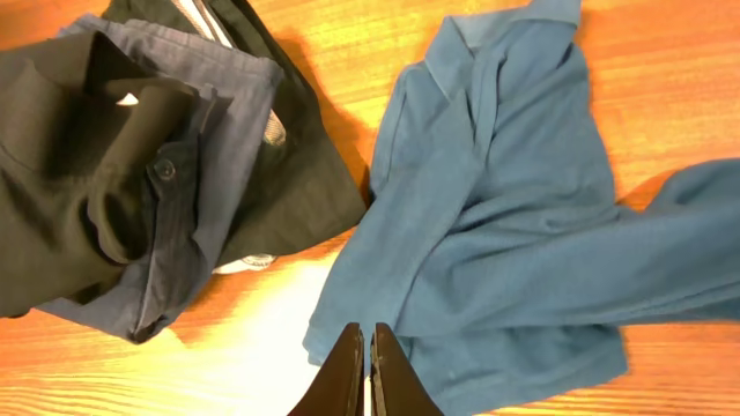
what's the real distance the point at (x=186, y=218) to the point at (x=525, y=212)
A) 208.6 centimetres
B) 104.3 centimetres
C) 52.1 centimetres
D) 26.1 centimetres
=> D)
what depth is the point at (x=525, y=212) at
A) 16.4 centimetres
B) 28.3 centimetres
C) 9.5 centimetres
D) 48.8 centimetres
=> B)
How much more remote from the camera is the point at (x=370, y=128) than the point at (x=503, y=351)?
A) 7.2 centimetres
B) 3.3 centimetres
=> A)
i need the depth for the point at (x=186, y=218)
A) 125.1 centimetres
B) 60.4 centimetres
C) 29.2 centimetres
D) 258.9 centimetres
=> C)
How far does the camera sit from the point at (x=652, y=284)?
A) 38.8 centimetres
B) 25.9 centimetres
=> B)
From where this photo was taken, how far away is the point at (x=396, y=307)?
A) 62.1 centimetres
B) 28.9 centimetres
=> B)
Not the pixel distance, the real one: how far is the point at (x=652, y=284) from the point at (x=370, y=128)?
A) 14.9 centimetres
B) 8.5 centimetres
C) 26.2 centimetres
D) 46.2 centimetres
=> C)
